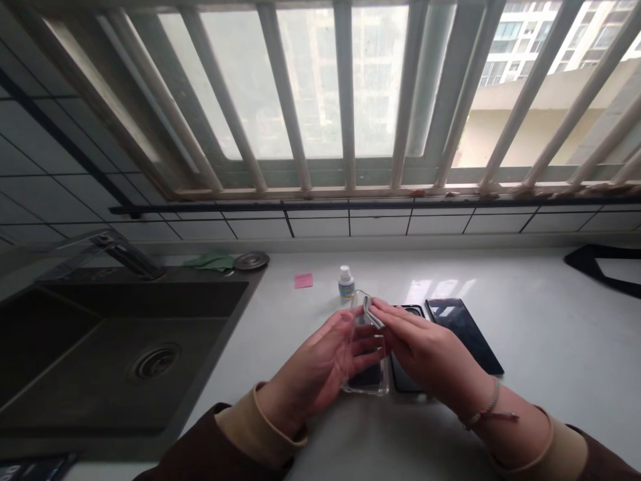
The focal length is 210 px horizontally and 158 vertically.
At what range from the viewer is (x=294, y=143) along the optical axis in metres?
0.419

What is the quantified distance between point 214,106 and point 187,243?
4732 millimetres

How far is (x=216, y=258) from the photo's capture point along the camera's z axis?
0.576 metres

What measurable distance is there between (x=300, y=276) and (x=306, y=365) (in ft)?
0.953

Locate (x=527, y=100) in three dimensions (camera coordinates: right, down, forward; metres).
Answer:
(0.343, -0.310, 0.310)

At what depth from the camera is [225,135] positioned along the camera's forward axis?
503.5 cm

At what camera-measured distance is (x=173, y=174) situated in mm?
533

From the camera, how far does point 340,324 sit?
0.264 metres

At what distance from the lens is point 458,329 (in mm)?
344

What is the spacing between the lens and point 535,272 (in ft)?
1.447

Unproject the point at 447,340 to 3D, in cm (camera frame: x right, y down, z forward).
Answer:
(14.8, 15.6, 22.8)

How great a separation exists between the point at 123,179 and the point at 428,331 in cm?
66.3

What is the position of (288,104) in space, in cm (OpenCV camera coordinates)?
(-5.0, -30.4, 37.4)

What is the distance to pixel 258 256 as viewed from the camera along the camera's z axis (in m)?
0.580

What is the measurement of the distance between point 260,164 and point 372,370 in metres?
0.518

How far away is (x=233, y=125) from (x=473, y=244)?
2.091ft

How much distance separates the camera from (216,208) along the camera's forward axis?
1.768 ft

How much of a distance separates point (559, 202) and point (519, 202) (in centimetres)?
8.9
